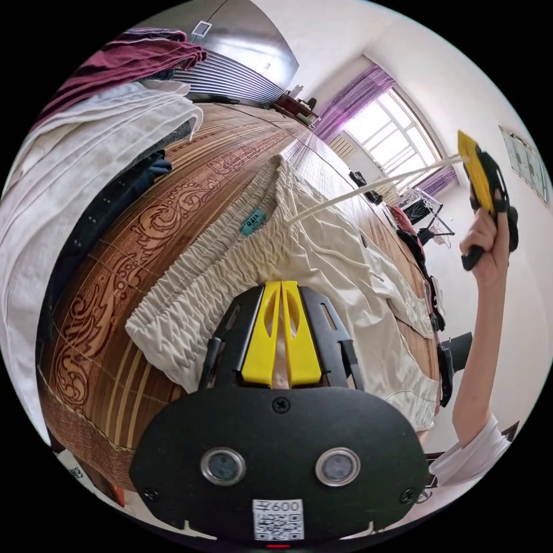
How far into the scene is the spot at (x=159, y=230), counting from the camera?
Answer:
186 millimetres
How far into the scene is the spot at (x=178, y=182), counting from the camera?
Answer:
232 millimetres
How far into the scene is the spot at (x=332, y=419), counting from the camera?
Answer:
42 millimetres
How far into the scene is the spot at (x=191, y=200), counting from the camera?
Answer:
235 millimetres
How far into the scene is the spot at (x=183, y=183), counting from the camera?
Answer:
237 millimetres
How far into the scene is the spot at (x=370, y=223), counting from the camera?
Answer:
878 millimetres
